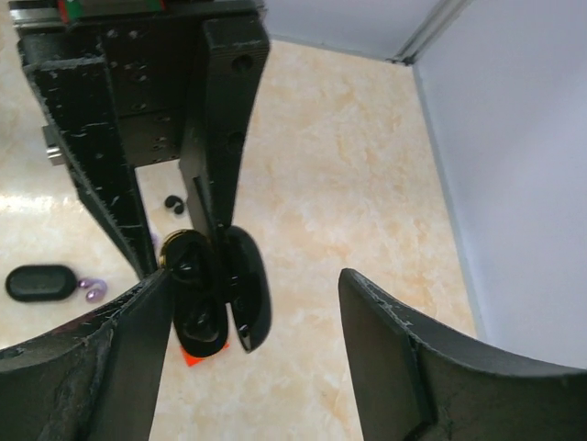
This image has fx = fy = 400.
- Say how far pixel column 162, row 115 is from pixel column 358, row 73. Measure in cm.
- 61.9 centimetres
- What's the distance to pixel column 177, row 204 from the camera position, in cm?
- 49.6 centimetres
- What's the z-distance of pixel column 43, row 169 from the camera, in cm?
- 45.0 centimetres
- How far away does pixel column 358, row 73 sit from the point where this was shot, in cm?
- 71.4 centimetres
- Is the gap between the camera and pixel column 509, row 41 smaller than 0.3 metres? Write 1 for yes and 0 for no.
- 0
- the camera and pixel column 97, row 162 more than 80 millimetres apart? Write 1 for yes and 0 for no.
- 1
